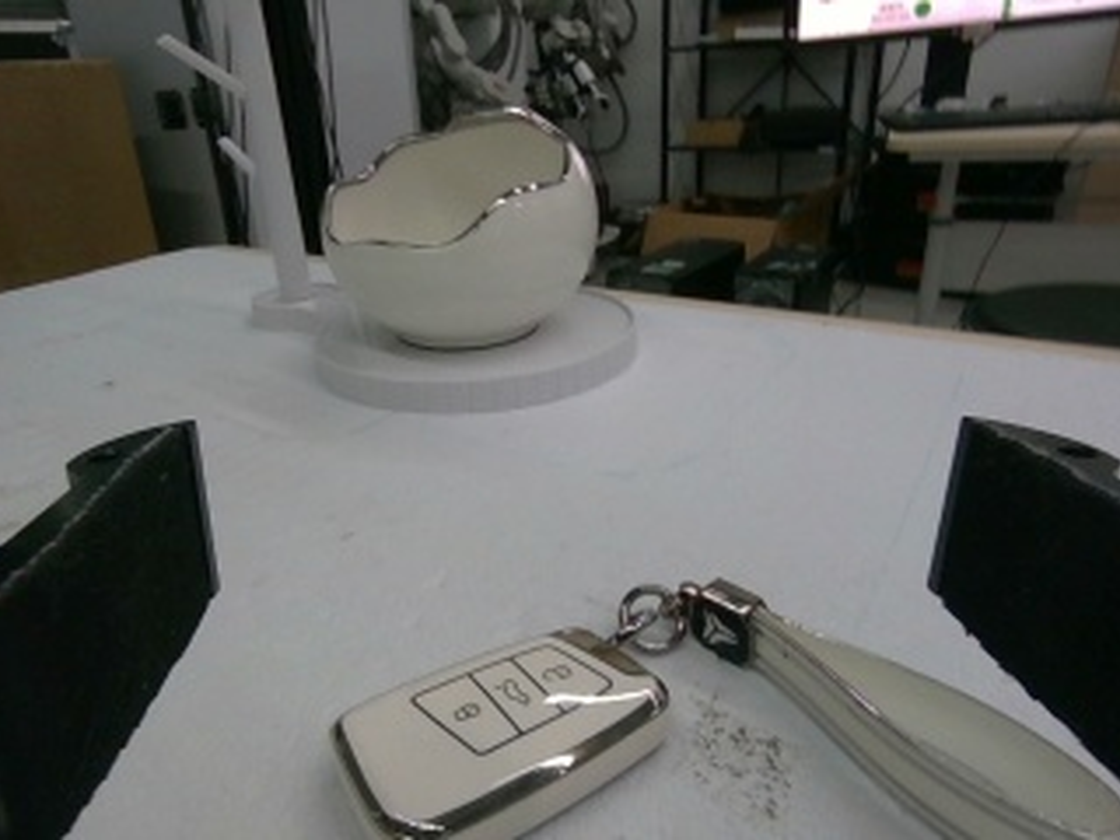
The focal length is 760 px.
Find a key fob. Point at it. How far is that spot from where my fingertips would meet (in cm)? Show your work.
Where the fingertips would meet: at (549, 463), depth ~ 11.2 cm
Key fob: at (498, 740), depth ~ 15.0 cm
Ahead = object depth - fingertip depth = 15.0 - 11.2 = 3.8 cm
Right of the fingertips ~ -0.7 cm
Down from the fingertips ~ 5.7 cm
Total distance = sqrt(ahead**2 + right**2 + down**2) = sqrt(3.8**2 + (-0.7)**2 + 5.7**2) = 6.9 cm
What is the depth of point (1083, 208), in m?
1.58
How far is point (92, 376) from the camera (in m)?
0.42
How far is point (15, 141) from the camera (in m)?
1.89
